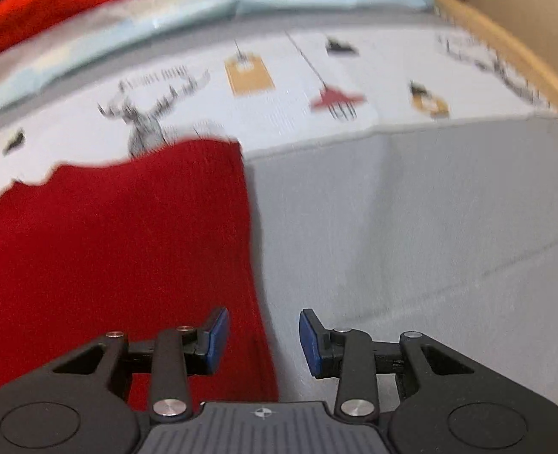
the depth at the spot at pixel x=180, y=293 in meters?
=> 0.209 m
When you look at this photo, can you tell me which of the two, the spot at pixel x=471, y=114 or the spot at pixel x=238, y=212, is positioned farther away from the camera that took it?
=> the spot at pixel x=471, y=114
Range to the spot at pixel x=183, y=394 in meters?
=> 0.060 m
Distance from camera to the spot at pixel x=469, y=436: does it exceed 0.09 m? (yes/no)
=> no
Give the depth of the spot at pixel x=177, y=360 relative to the camera. Answer in meters.
=> 0.075 m
